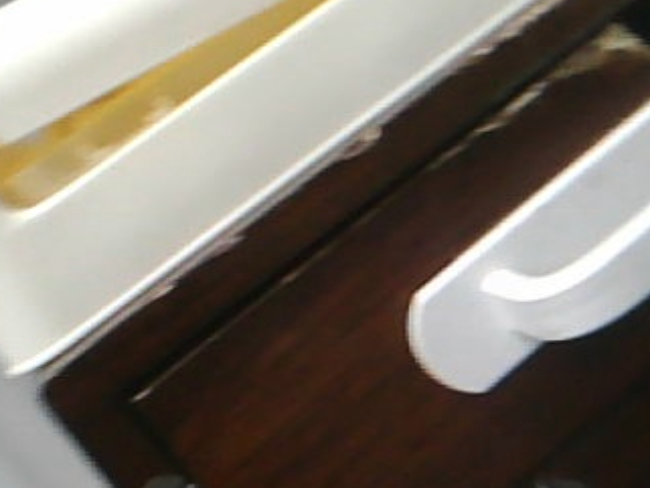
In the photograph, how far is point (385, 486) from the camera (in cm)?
23.0

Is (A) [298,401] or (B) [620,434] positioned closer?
(A) [298,401]

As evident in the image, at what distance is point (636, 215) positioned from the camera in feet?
0.75

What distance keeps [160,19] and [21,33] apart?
29 mm

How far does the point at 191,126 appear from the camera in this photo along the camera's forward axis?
0.22 m

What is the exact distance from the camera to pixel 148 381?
215 mm

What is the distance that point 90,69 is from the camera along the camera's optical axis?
21.3 centimetres

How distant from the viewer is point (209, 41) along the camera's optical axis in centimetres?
22.3

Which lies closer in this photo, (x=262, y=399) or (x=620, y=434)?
(x=262, y=399)

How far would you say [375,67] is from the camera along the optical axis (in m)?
0.23

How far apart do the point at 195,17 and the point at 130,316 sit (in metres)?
0.07

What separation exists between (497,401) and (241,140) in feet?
0.28

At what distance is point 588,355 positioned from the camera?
0.780 ft

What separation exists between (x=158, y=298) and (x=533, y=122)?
0.306 ft

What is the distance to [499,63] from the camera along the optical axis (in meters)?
0.23

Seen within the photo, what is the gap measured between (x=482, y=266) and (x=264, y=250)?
0.05 metres

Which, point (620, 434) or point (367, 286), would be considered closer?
point (367, 286)

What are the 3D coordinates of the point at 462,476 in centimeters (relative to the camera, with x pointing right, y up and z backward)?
(3.3, -5.5, -23.5)

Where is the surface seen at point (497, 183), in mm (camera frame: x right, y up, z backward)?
(39, 14, -227)

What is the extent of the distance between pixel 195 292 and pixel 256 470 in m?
0.04

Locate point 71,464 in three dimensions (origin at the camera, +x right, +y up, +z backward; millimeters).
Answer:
(-186, -163, -741)
